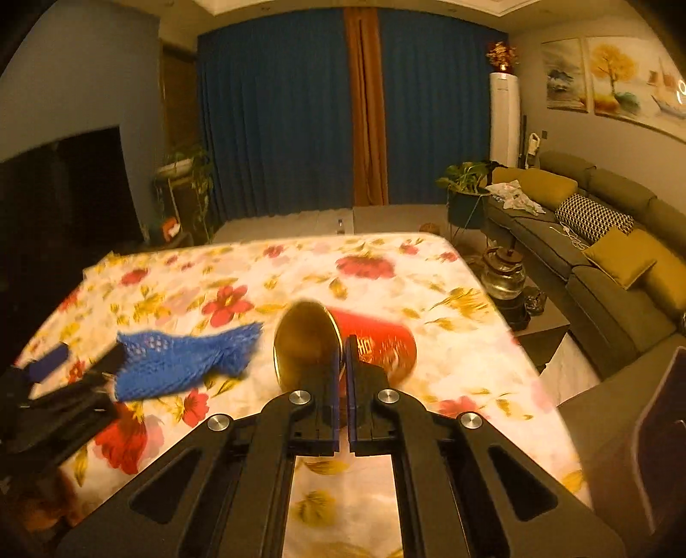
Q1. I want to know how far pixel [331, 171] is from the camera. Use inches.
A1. Estimated at 106.6 in.

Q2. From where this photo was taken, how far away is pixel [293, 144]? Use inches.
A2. The depth is 100.0 in.

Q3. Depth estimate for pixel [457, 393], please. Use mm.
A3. About 185 mm from the camera.

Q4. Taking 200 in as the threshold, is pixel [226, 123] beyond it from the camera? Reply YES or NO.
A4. NO

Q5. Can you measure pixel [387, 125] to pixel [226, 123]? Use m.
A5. I'd say 1.755 m.

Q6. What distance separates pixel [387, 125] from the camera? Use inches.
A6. 96.9 in from the camera.

